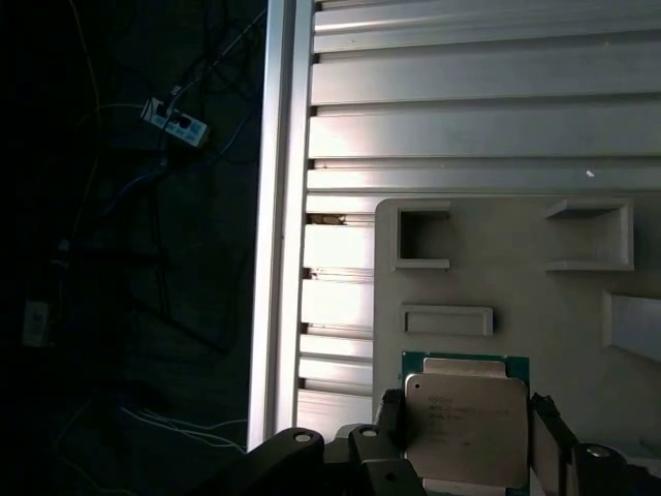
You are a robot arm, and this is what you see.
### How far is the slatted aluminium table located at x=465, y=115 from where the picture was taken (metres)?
About 0.270 m.

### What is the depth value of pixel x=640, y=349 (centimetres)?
About 20.3 cm.

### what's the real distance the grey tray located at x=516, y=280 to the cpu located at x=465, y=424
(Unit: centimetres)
About 13.3 cm.

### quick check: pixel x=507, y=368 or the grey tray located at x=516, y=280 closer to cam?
Pixel x=507, y=368.

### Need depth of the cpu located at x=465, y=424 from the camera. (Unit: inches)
About 5.7 in.

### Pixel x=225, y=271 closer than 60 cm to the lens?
No.

